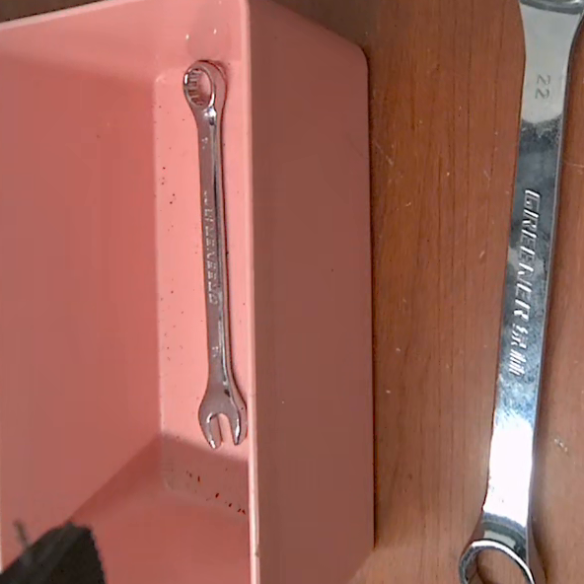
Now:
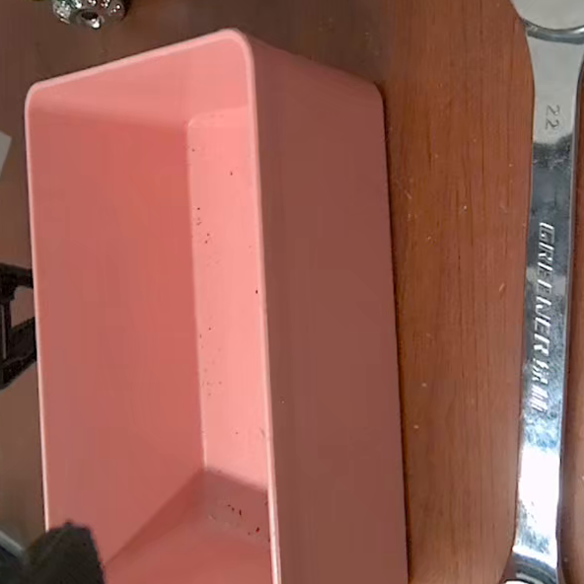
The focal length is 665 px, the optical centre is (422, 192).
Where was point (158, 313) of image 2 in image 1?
[118, 273]
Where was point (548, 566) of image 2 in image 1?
[519, 525]
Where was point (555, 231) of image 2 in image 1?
[541, 199]
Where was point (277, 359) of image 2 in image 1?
[261, 315]
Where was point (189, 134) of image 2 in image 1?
[157, 90]
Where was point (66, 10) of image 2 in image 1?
out of view
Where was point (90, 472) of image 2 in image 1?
[42, 445]
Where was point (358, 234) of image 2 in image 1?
[340, 195]
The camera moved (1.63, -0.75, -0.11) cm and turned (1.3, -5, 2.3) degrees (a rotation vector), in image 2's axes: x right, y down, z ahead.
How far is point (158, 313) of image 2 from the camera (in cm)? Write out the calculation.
Match in image 1: (118, 273)
Lens distortion: small, but non-square pixels can throw off triangulation
Depth ≈ 34.6 cm
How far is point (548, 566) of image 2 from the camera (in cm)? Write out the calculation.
Match in image 1: (519, 525)
Lens distortion: small, but non-square pixels can throw off triangulation
Depth ≈ 24.6 cm
